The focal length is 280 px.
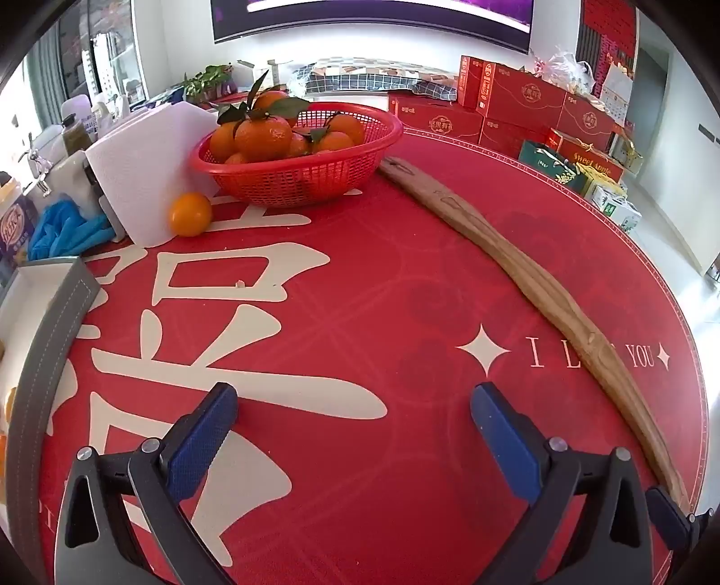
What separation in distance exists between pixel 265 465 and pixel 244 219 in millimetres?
168

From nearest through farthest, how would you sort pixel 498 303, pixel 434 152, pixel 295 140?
pixel 498 303, pixel 295 140, pixel 434 152

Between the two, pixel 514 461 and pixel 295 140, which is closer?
pixel 514 461

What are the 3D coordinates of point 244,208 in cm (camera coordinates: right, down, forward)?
(-8.6, -7.9, 19.9)

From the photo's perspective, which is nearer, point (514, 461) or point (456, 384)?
point (514, 461)

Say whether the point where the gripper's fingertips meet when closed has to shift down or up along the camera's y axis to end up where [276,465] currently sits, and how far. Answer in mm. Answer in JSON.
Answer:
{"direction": "down", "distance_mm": 30}

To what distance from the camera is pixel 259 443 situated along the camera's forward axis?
0.333ft

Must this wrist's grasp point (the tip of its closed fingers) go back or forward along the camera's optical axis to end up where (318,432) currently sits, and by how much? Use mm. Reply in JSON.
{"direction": "back", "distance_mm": 25}

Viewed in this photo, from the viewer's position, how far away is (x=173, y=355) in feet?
0.41

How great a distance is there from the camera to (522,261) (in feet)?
0.50

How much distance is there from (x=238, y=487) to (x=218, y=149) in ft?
0.75

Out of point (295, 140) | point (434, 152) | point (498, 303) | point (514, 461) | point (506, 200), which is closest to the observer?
point (514, 461)

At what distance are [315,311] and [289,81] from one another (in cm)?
160.8

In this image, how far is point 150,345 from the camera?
127 millimetres

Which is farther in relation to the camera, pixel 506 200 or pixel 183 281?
pixel 506 200

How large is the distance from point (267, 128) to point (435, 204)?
13.1 cm

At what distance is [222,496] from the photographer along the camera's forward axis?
8.6cm

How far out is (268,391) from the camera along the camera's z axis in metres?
0.12

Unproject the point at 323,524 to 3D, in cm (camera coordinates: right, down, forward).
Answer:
(-1.1, 8.4, 8.2)

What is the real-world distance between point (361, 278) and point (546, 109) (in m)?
1.43

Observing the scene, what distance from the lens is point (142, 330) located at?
0.13 meters

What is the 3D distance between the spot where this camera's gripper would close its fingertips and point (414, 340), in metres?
0.04

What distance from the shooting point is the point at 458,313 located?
14.0 centimetres

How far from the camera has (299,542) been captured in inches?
3.04

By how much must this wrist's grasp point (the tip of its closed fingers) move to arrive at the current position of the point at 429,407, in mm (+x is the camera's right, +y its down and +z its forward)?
(34, 9, -19)

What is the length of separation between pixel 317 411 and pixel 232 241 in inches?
5.07

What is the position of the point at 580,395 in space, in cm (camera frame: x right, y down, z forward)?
(12.4, 4.8, 10.7)
